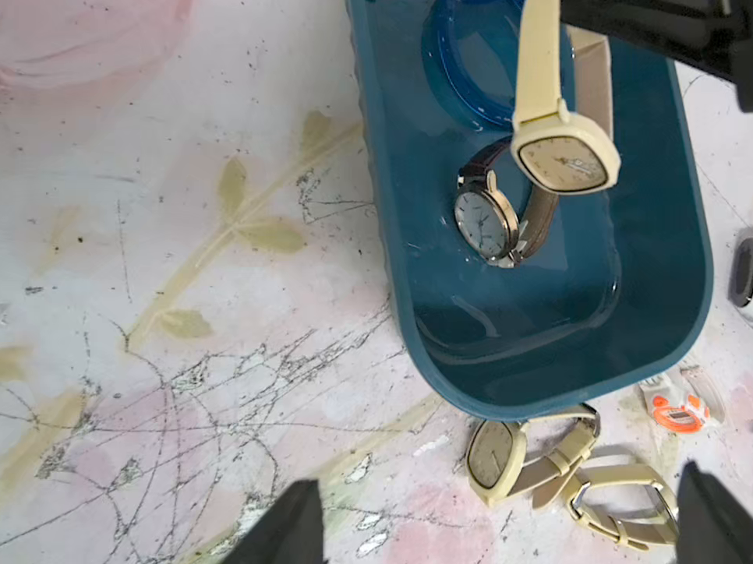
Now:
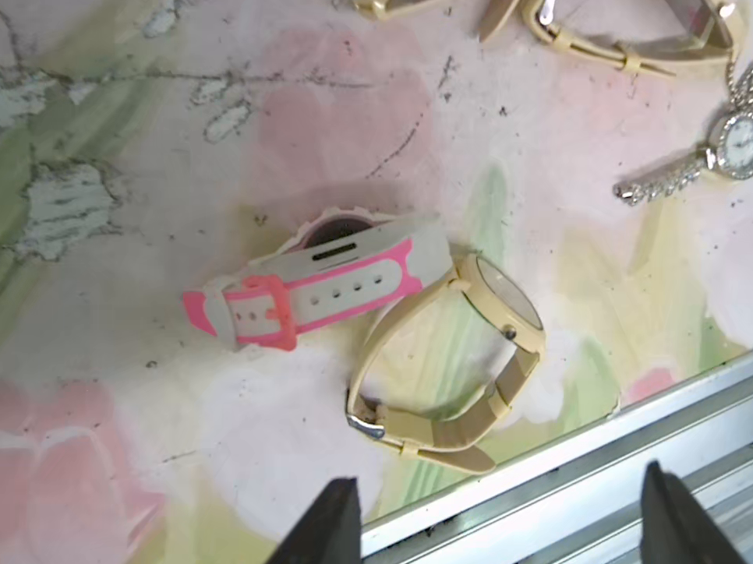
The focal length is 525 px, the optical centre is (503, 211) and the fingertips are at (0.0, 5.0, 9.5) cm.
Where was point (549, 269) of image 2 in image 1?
out of view
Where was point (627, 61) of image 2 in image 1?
[620, 537]
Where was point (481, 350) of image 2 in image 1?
out of view
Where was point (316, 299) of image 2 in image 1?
out of view
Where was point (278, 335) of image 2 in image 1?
out of view
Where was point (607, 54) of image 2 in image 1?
[609, 531]
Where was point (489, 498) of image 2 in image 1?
out of view
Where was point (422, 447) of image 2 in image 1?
out of view
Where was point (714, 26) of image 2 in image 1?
[672, 513]
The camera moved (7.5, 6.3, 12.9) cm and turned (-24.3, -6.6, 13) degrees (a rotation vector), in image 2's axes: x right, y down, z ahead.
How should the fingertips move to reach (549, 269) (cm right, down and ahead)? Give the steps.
Match in image 1: out of view, so can't triangulate
Depth by eye ≈ 19.8 cm
Right of the camera ≈ 1.8 cm
Down from the camera ≈ 2.0 cm
Offset = (right, down, depth) − fingertips = (1.8, 2.0, 19.8) − (0.0, 5.0, 9.5) = (1.8, -3.0, 10.3) cm
If I closed now, would that point be between the fingertips? no
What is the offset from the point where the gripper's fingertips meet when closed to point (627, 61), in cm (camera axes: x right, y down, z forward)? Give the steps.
Match in image 1: (620, 537)
Lens distortion: small, but non-square pixels can throw off triangulation
Depth by eye ≈ 18.3 cm
Right of the camera ≈ 4.4 cm
Down from the camera ≈ -4.9 cm
Offset = (right, down, depth) − fingertips = (4.4, -4.9, 18.3) − (0.0, 5.0, 9.5) = (4.4, -9.9, 8.8) cm
If I closed now, would that point be between the fingertips? no
